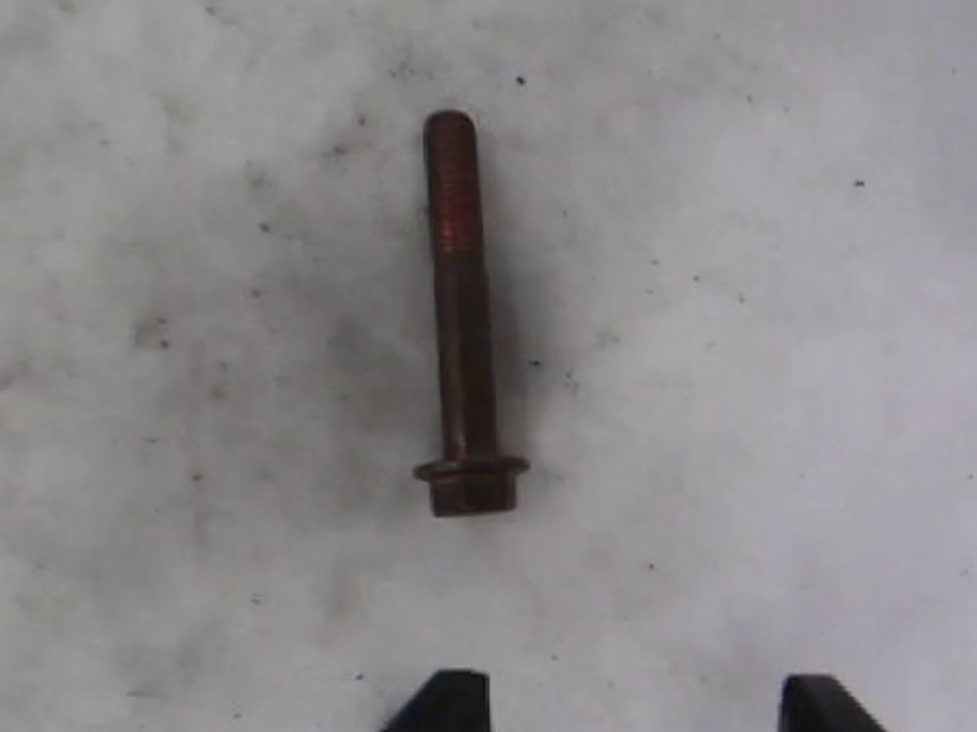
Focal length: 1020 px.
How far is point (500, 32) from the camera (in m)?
0.195
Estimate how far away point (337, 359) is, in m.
0.187
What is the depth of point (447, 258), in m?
0.182
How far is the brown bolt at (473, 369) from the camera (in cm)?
19.4
